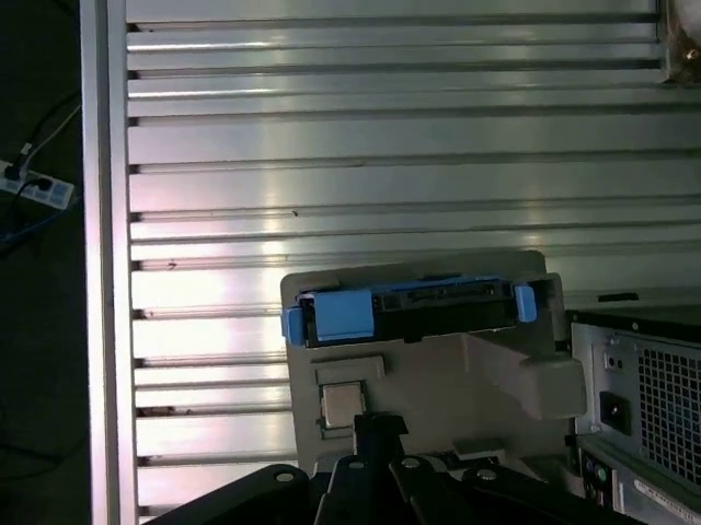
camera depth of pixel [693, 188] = 36.6 cm
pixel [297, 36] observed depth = 36.3 cm
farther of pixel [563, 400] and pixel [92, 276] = pixel [92, 276]
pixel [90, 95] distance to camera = 35.4 cm
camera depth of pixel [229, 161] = 35.9 cm
